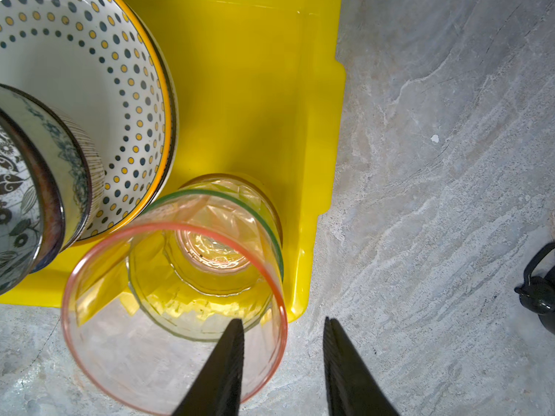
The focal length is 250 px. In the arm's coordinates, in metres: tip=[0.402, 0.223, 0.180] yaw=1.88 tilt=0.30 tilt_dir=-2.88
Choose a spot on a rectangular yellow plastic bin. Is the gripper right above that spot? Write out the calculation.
Rectangular yellow plastic bin: at (243, 29)
Spot straight below the gripper: (276, 212)
Error right in the image ≈ -0.031 m
Error up in the image ≈ 0.163 m
Image right, in the arm's axes = (cos(yaw), sin(yaw)) = (cos(1.88), sin(1.88)) = (-0.304, 0.953)
Image up, in the arm's axes = (-sin(yaw), cos(yaw)) = (-0.953, -0.304)
Move = error right × image right + error up × image up = -0.031 × (-0.304, 0.953) + 0.163 × (-0.953, -0.304) = (-0.146, -0.079) m
Goal = tip + move = (0.402, 0.223) + (-0.146, -0.079) = (0.256, 0.144) m
Length of the move = √((-0.146)² + (-0.079)²) = 0.166 m
Lined up (within 0.02 m)? 0.166 ≥ 0.02, so no
